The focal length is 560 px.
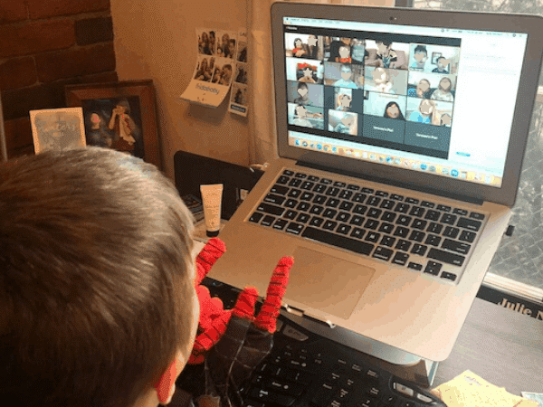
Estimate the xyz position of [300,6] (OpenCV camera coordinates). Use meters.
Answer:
(0.05, -0.31, 0.88)

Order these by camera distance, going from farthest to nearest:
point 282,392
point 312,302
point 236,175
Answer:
point 236,175 > point 312,302 > point 282,392

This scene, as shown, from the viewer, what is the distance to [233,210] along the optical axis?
47.1 inches

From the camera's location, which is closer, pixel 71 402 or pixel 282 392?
pixel 71 402

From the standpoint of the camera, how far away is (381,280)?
0.79 meters

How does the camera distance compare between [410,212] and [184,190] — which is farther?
[184,190]

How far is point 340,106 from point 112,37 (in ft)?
2.58

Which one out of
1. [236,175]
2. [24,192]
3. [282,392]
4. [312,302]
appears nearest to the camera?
[24,192]

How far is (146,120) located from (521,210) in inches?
36.4

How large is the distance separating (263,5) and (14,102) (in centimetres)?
64

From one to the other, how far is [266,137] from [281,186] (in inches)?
7.7

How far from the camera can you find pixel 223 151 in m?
1.34

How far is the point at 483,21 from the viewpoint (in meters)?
0.75

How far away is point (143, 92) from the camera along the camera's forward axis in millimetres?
1345

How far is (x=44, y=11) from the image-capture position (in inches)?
50.2

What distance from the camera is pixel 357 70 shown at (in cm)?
88

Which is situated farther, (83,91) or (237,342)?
(83,91)

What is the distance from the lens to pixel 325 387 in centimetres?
66

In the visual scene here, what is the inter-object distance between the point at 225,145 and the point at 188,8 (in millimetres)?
320

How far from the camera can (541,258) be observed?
4.44 ft

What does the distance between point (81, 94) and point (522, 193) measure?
1.04m

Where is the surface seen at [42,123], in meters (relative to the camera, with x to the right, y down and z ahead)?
(-0.49, -0.17, 1.18)

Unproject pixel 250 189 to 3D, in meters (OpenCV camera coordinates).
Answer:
(-0.04, -0.03, 1.16)
